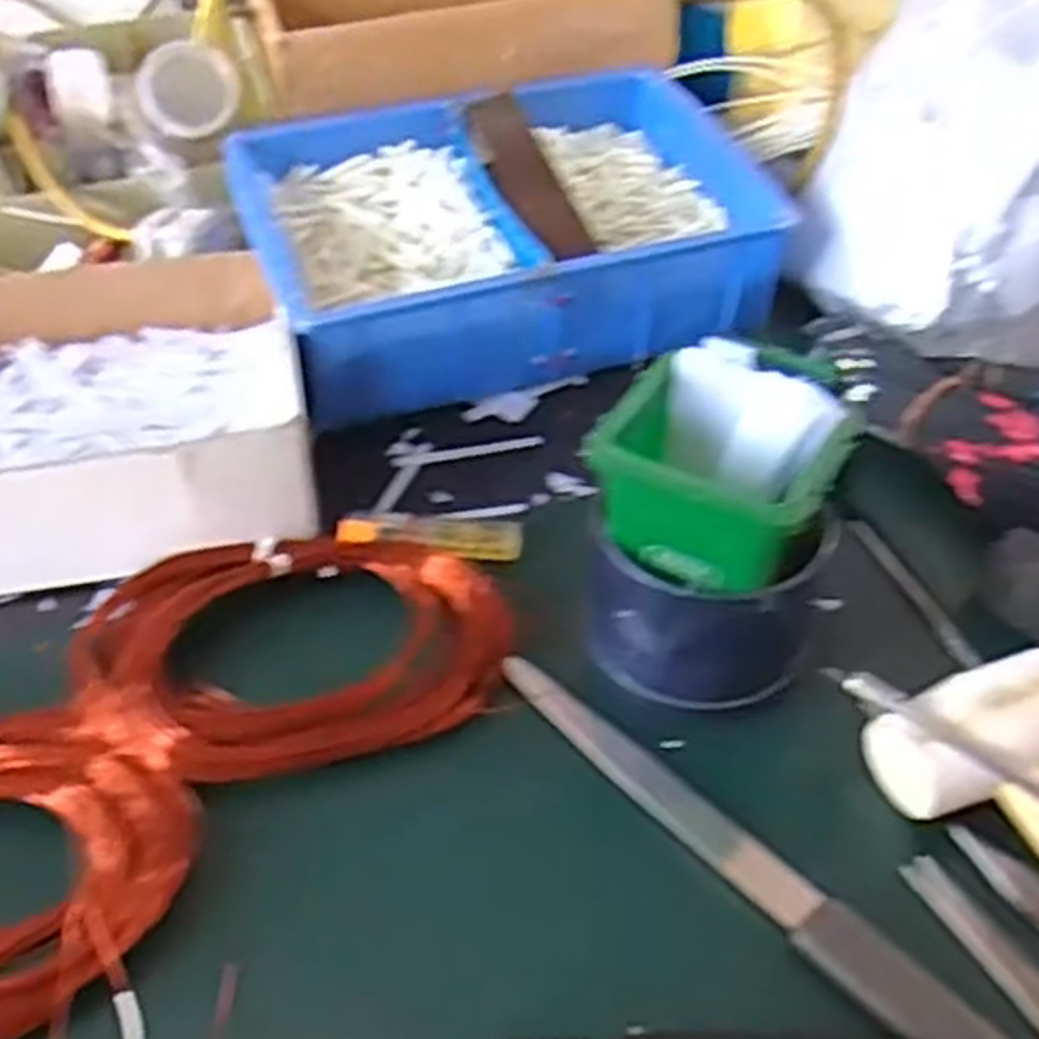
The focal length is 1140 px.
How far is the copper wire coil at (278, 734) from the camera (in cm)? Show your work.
Endpoints: (71, 687), (513, 620)
Physical size ≈ 19.6 cm
Apparent size = √((513 - 71)² + (687 - 620)²) = 447 px
Distance = focal length × physical size / apparent size = 1140 × 19.6 / 447 = 50.0 cm
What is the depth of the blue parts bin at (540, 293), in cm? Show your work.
Endpoints: (274, 297), (787, 197)
Physical size ≈ 31.9 cm
Apparent size = √((787 - 274)² + (297 - 197)²) = 523 px
Distance = focal length × physical size / apparent size = 1140 × 31.9 / 523 = 69.5 cm
